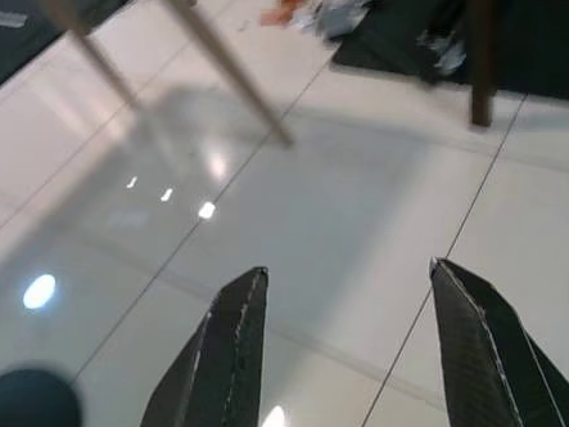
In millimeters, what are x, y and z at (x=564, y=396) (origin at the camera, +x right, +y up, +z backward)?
(38, -25, -70)

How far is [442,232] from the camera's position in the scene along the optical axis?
39.44 inches

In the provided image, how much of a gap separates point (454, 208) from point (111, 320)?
730 millimetres

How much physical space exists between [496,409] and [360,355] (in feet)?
2.83

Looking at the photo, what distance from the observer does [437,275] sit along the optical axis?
0.11 metres

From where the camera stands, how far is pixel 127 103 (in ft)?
5.21

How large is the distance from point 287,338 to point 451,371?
0.89 meters

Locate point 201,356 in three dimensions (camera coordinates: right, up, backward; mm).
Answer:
(-12, -21, -79)

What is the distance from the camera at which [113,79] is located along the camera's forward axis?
4.877 ft

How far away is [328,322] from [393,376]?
0.15m

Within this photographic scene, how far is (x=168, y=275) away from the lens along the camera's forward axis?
1.13 m

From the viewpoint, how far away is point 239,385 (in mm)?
78

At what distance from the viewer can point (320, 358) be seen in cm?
91.9

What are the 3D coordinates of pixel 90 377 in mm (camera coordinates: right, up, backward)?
(-371, -314, -1023)

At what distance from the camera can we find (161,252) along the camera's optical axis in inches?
46.44

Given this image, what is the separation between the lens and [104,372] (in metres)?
1.02

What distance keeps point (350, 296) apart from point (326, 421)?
226mm
